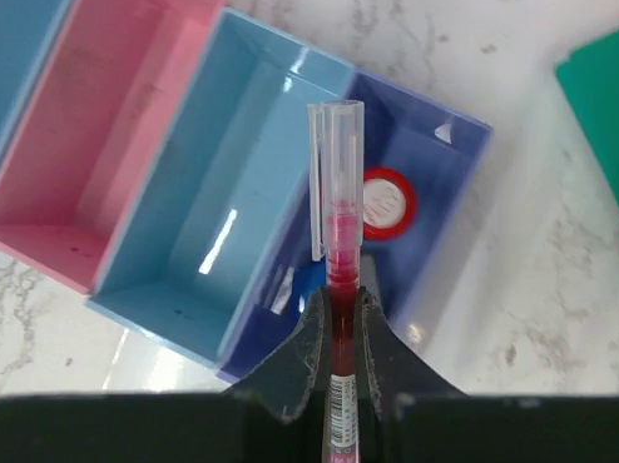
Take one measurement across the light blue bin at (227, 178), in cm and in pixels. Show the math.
True span: about 16.9 cm
Opposite edges: (154, 337), (293, 39)
Span in pixels = sqrt((293 - 154)^2 + (337 - 39)^2) = 329 px
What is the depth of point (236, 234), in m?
0.314
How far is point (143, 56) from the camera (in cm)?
31.5
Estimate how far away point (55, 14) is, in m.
0.325
